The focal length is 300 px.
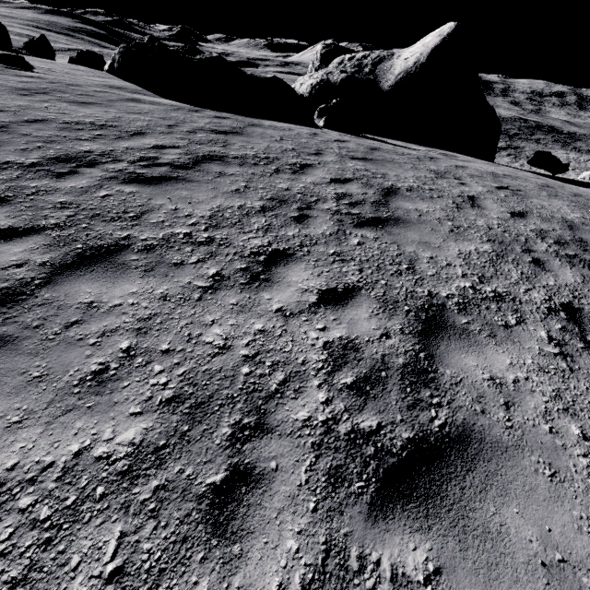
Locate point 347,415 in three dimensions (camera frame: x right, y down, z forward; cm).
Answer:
(43, 100, 246)

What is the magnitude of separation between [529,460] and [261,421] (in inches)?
85.5

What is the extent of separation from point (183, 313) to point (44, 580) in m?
2.00

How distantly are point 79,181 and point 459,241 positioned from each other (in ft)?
21.7

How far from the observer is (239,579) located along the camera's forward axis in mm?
1640

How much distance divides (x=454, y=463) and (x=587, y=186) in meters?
17.9

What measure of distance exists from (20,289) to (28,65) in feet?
49.0

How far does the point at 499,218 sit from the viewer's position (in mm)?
6391

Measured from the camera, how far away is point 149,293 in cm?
321

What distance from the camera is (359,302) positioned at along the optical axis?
3572 millimetres

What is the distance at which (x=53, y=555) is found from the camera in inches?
63.6

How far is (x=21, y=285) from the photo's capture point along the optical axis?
3053 millimetres

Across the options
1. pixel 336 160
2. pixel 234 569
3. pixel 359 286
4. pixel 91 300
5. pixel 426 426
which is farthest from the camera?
pixel 336 160

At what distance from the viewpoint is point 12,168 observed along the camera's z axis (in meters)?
4.97

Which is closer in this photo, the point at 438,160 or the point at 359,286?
the point at 359,286

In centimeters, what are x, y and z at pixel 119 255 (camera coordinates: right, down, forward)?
(-216, -48, 363)

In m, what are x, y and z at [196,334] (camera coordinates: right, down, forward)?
(-0.96, 0.38, 2.88)

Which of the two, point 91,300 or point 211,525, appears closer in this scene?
point 211,525

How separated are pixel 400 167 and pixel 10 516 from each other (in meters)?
9.66

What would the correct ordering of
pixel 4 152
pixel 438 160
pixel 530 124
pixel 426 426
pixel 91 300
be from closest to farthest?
pixel 426 426 → pixel 91 300 → pixel 4 152 → pixel 438 160 → pixel 530 124

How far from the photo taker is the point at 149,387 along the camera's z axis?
2406 millimetres

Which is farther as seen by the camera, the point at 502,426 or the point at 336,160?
the point at 336,160

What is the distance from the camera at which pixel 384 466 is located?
2191 mm
